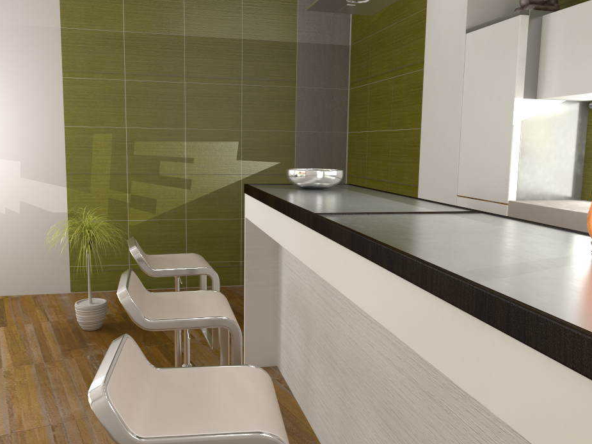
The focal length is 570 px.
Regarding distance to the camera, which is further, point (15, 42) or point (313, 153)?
point (313, 153)

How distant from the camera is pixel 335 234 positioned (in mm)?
1692

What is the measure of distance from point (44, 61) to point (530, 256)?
4.69 m

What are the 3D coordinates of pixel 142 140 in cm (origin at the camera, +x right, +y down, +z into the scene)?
(-139, -74, 512)

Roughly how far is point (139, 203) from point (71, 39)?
59.7 inches

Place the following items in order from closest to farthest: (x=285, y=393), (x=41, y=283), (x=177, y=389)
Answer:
(x=177, y=389) → (x=285, y=393) → (x=41, y=283)

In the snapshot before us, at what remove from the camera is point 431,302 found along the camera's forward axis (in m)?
1.12

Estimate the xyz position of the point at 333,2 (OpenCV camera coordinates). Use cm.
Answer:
(16, -96, 248)

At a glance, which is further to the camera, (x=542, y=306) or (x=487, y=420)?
(x=487, y=420)

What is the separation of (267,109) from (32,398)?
3.28m

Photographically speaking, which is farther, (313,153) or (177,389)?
(313,153)

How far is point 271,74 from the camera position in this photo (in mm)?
5323

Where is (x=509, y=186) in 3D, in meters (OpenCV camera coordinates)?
(1.16, -0.19, 3.10)

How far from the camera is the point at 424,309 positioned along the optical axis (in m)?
1.15

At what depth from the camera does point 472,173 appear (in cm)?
345

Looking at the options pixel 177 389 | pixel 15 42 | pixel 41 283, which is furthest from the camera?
pixel 41 283

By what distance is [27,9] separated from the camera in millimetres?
4750

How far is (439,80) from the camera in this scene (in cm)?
381

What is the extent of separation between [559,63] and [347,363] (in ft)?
6.19

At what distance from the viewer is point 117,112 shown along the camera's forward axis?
5.03 m

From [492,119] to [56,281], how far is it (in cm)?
393

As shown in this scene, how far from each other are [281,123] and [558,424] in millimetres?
4813

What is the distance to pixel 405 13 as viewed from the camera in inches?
169
